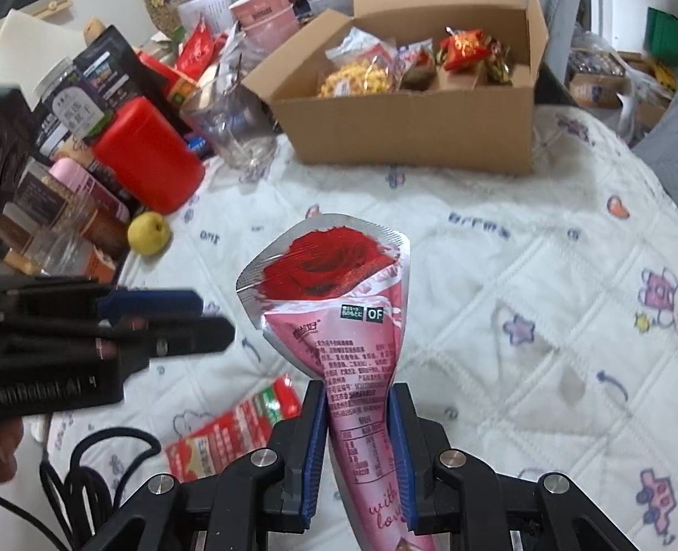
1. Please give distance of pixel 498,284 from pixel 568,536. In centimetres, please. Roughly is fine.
19 cm.
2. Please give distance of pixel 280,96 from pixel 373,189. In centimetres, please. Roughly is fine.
13 cm.
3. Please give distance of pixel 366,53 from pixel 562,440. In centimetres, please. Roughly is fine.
41 cm.
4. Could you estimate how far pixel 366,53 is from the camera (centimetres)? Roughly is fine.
34 cm.
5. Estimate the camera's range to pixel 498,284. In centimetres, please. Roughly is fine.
21 cm.
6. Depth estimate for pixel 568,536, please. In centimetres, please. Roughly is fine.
4 cm.
